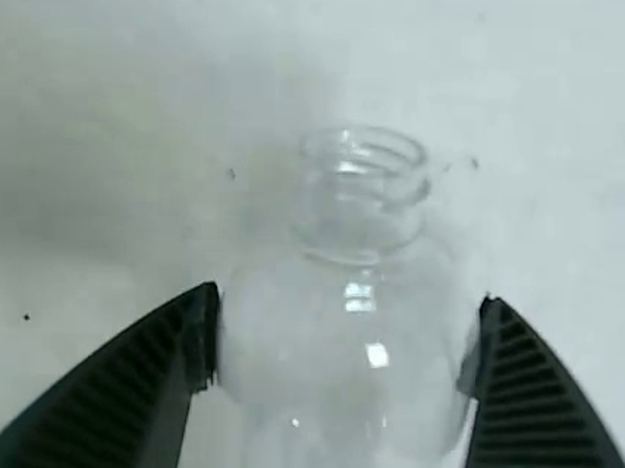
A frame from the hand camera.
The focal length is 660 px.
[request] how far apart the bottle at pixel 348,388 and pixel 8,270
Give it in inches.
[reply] 3.0in
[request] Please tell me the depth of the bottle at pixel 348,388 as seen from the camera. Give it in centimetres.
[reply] 14.0cm
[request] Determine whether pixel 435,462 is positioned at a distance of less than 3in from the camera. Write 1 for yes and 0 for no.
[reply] 0
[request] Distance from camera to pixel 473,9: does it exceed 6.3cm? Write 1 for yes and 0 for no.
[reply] 1
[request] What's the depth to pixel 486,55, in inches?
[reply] 4.5in
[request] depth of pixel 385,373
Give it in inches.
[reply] 5.5in
